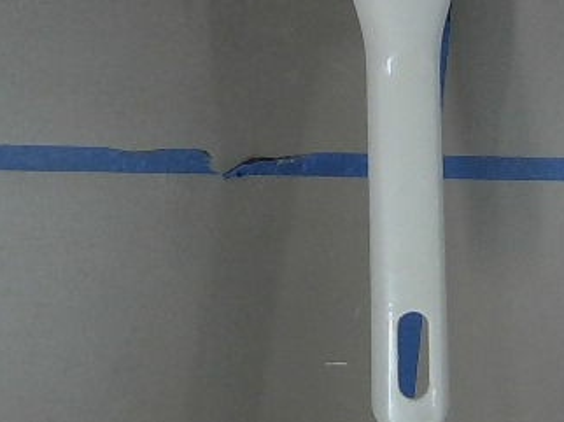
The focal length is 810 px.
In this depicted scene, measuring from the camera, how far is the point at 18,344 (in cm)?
34.1

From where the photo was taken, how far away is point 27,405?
0.35 metres

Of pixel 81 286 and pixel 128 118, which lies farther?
pixel 81 286

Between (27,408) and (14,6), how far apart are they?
16.5 centimetres

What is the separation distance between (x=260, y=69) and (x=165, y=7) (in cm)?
4.0

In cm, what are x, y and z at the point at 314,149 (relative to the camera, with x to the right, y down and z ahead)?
(1.3, -2.4, 31.3)

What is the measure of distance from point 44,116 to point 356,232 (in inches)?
4.95

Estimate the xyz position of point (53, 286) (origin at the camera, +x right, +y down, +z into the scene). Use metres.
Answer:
(-0.089, 0.029, 0.332)

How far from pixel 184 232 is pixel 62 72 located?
7.5 cm

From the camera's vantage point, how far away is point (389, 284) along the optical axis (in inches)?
9.89

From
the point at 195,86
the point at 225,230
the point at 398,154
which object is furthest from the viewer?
the point at 225,230

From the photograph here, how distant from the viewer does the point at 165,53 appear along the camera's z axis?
0.30 metres

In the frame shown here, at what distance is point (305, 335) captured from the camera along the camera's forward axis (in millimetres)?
343

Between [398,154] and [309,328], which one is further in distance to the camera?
[309,328]

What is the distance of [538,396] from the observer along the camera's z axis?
0.36 meters

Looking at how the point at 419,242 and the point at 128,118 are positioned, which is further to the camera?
the point at 128,118

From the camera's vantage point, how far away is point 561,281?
0.34m

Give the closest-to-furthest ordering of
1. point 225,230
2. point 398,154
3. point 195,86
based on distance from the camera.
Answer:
1. point 398,154
2. point 195,86
3. point 225,230

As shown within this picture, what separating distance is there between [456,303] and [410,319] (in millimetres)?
92

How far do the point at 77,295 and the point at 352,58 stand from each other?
14.4cm

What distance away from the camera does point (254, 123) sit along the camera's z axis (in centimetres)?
30.9

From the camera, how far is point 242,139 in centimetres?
31.1

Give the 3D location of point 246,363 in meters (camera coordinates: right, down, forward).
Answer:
(-0.015, 0.064, 0.347)
